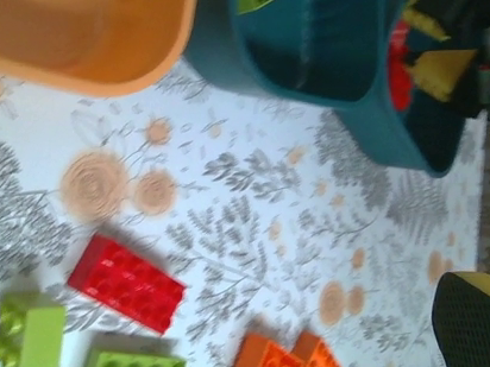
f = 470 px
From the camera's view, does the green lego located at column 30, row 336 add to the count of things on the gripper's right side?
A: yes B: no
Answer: B
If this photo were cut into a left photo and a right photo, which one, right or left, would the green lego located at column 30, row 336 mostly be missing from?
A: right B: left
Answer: A
